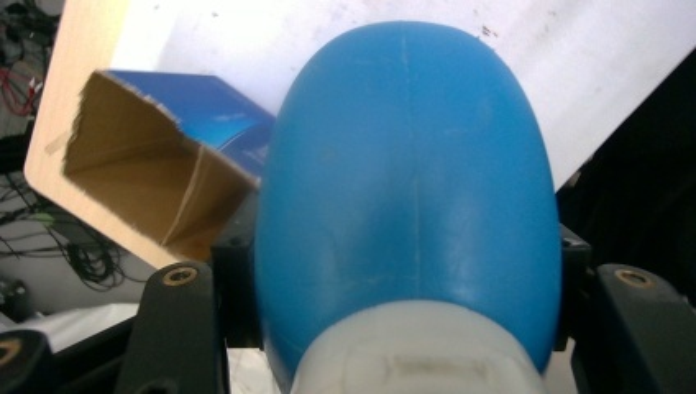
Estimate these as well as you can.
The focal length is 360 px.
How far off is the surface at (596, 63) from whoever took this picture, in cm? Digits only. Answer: 33.8
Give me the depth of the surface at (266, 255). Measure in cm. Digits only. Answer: 7.1
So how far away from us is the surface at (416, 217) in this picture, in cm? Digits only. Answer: 6.4
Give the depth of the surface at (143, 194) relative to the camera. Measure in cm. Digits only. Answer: 32.2
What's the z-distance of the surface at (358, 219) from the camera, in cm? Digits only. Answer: 6.5
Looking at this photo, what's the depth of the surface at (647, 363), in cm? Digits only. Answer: 5.2
